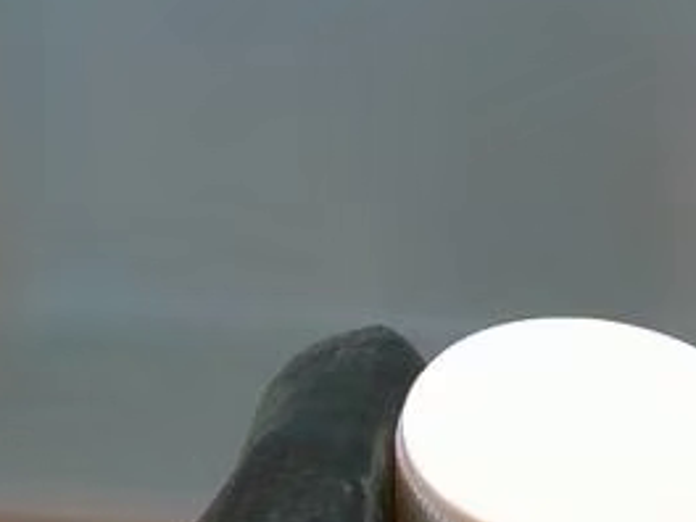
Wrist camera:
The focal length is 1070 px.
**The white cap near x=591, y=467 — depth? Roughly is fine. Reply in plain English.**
3 inches from the camera.

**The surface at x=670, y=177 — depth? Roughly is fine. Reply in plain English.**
8 inches from the camera.

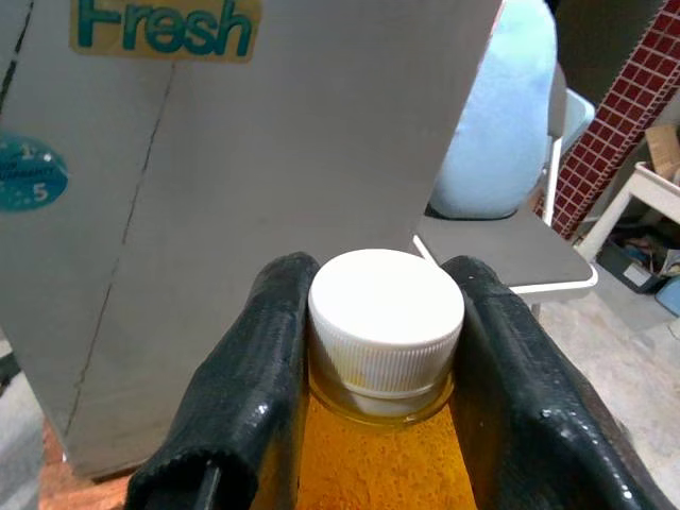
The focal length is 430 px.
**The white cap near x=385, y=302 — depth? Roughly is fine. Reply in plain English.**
3 inches from the camera.

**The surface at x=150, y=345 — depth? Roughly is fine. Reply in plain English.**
19 inches from the camera.

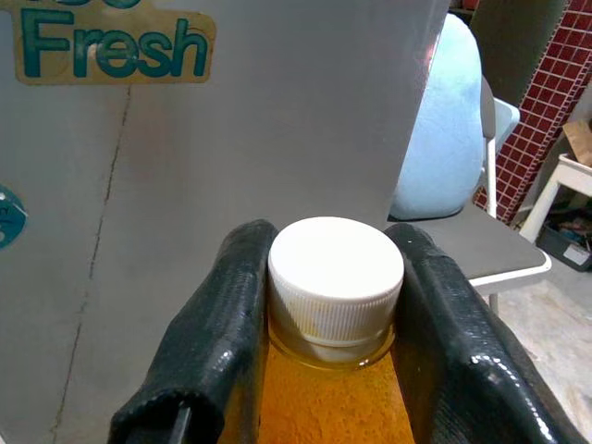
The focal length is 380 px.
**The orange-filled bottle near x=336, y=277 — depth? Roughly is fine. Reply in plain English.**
3 inches from the camera.

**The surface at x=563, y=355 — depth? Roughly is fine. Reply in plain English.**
45 inches from the camera.

